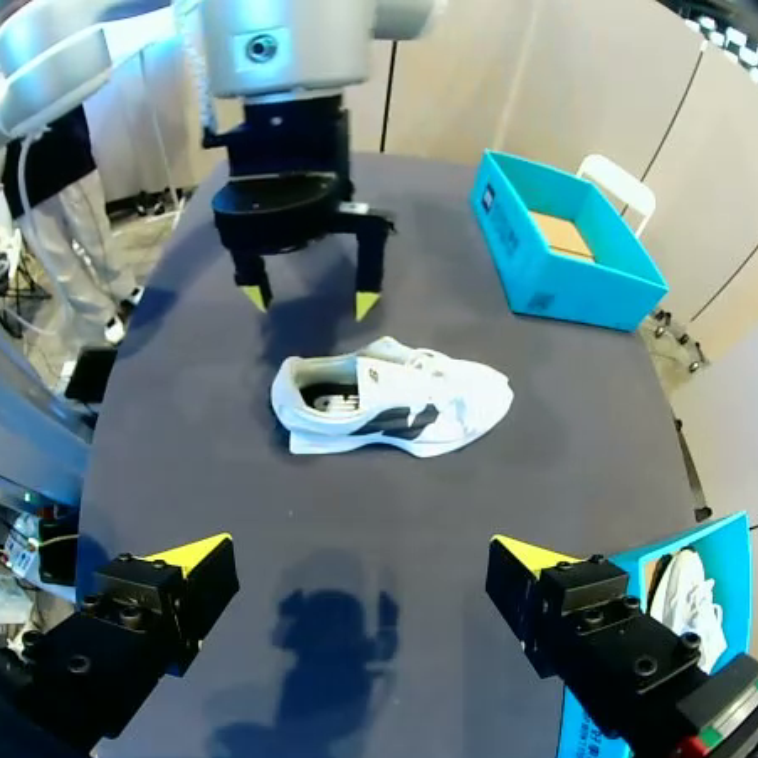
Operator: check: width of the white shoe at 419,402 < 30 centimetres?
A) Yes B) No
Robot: A
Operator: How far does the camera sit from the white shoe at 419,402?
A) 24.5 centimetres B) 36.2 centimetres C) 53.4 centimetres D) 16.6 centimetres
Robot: B
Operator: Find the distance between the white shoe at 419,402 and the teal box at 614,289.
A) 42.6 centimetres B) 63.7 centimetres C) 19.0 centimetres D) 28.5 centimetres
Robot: A
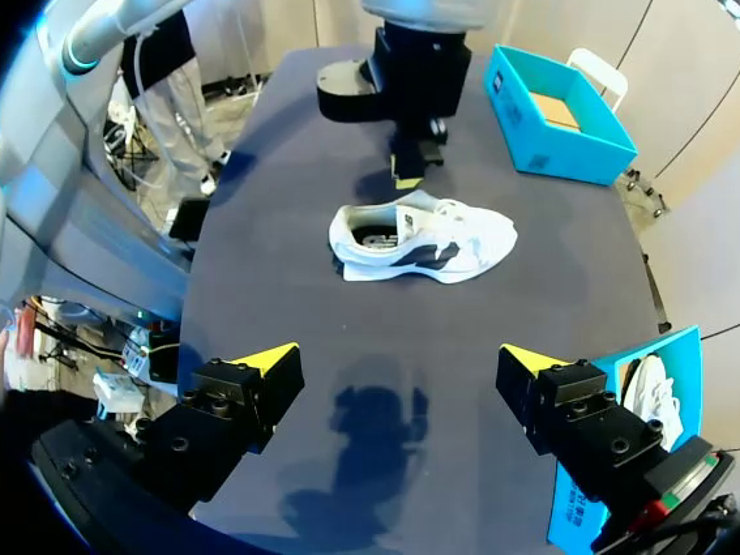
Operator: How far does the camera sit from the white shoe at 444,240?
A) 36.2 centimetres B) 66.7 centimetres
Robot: A
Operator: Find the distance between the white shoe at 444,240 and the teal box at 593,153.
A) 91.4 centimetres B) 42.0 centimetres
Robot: B
